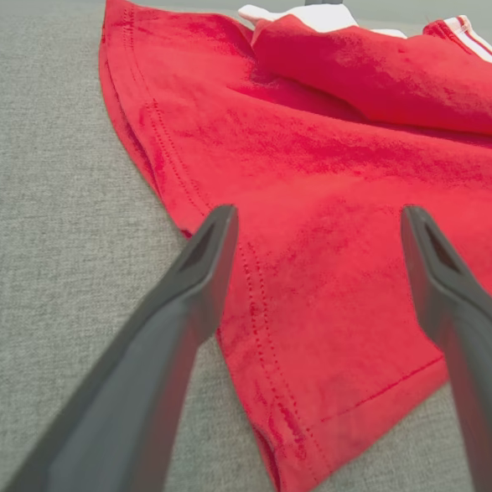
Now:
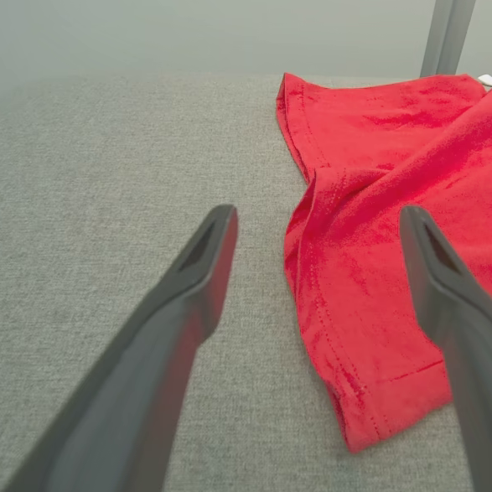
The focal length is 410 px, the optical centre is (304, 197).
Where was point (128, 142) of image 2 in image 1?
out of view
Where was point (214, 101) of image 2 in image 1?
[20, 33]
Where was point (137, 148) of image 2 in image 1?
out of view
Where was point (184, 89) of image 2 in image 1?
out of view
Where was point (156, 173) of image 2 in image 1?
out of view
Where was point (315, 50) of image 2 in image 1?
out of view
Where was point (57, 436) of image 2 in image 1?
on the gripper
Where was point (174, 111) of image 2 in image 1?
out of view
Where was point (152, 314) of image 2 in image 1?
on the gripper
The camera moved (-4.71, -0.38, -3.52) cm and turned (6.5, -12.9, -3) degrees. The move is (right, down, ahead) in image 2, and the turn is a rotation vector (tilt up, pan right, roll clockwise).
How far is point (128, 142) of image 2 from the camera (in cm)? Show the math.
Same point in image 1: out of view, so can't triangulate
Estimated depth ≈ 31.2 cm
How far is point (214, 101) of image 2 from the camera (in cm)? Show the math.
Same point in image 1: (20, 33)
Lens distortion: too large to triangulate
Estimated depth ≈ 37.4 cm
